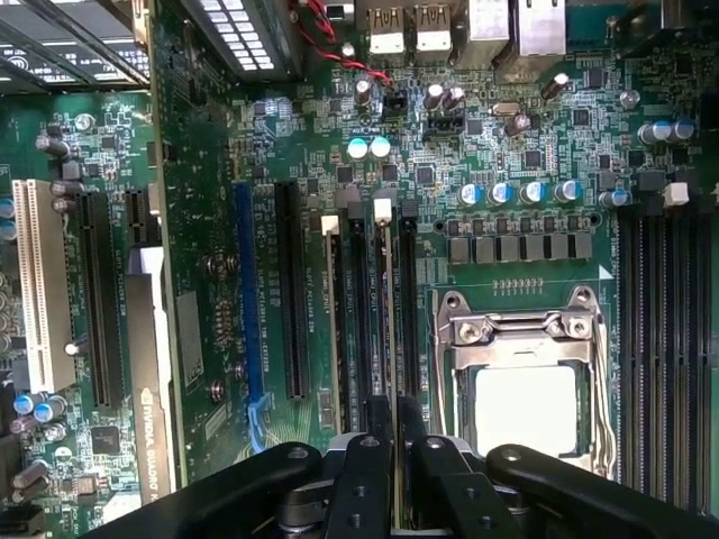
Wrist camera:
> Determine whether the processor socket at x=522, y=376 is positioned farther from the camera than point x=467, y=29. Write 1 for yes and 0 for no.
1
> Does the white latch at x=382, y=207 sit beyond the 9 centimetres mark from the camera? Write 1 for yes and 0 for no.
1
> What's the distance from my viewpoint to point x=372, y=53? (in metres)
It's roughly 0.168 metres from the lens.
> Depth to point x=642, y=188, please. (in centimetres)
Estimated at 18.1 centimetres.
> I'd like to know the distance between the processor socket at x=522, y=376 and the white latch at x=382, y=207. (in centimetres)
Roughly 9.3 centimetres in a straight line.
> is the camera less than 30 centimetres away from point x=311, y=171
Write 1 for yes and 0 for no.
1
